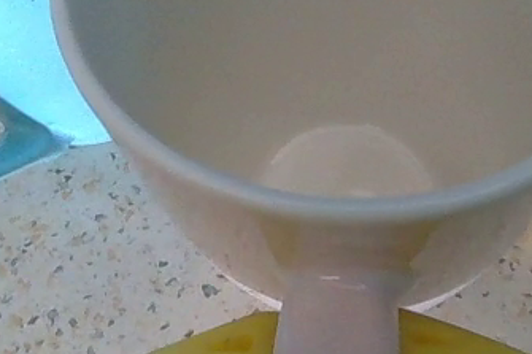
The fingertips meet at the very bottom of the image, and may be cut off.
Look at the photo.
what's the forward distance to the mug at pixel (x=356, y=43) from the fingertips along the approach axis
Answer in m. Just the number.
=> 0.070
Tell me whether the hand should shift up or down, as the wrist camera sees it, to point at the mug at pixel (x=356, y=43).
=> up
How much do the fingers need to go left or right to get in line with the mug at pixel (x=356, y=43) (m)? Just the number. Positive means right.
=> +0.007
